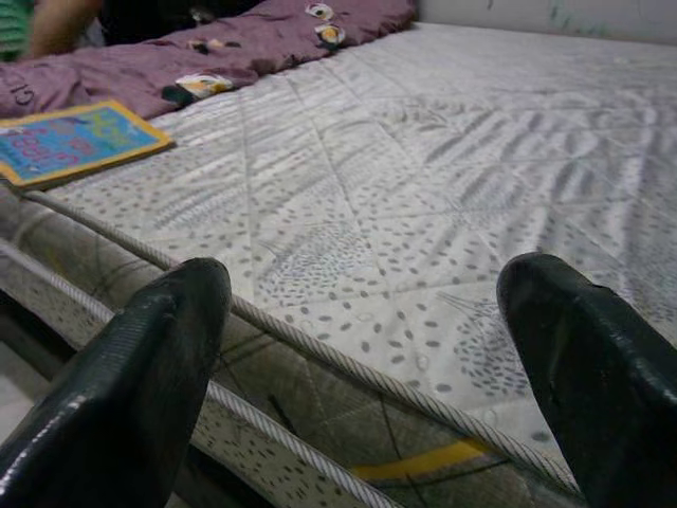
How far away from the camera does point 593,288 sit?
0.075m

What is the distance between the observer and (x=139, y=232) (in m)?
0.381

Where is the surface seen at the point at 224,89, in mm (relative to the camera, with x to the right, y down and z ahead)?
(-201, -284, 750)

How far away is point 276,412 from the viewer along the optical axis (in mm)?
287

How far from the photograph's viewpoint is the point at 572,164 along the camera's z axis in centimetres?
50.3

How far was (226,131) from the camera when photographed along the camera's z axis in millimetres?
590

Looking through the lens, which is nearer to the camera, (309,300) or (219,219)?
(309,300)

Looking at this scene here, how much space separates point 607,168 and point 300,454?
0.457 m

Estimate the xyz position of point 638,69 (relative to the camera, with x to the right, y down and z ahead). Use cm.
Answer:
(62.0, -38.1, 89.5)

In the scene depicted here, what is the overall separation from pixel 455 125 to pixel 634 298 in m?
0.369

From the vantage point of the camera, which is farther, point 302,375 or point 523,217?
point 523,217

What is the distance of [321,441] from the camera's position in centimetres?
27.1

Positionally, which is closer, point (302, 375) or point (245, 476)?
point (302, 375)

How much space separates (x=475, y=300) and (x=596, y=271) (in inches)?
4.30

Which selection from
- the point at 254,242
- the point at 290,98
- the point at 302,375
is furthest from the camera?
the point at 290,98

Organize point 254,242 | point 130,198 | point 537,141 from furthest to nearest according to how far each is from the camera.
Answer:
1. point 537,141
2. point 130,198
3. point 254,242

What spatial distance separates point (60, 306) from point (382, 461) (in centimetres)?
37.1

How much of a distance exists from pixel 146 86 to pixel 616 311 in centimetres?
77.7

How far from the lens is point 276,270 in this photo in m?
0.333

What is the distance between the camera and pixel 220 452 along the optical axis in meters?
0.376

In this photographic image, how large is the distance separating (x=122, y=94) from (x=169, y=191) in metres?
0.314

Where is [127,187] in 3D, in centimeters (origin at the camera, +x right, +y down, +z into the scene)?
(-22.3, -6.8, 45.1)

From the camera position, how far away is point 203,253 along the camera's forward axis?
0.353 metres
